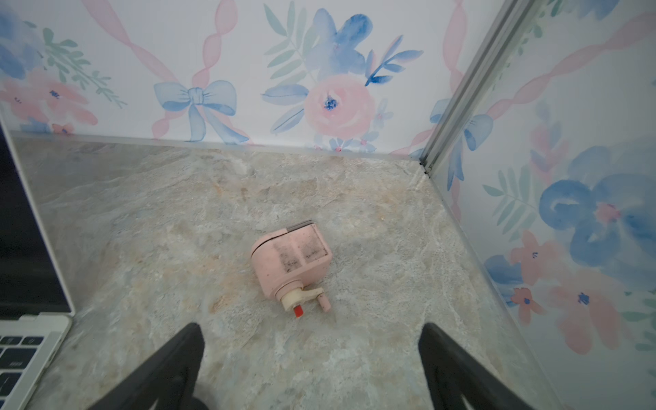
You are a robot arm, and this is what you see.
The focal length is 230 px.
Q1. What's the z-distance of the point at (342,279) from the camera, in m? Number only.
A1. 0.326

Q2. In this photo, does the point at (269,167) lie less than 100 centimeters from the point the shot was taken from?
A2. Yes.

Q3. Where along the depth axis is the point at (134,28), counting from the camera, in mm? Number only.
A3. 351

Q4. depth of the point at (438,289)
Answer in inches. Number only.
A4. 13.3

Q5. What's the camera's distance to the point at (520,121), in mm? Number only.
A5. 361

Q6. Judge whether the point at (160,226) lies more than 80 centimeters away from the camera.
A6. No.

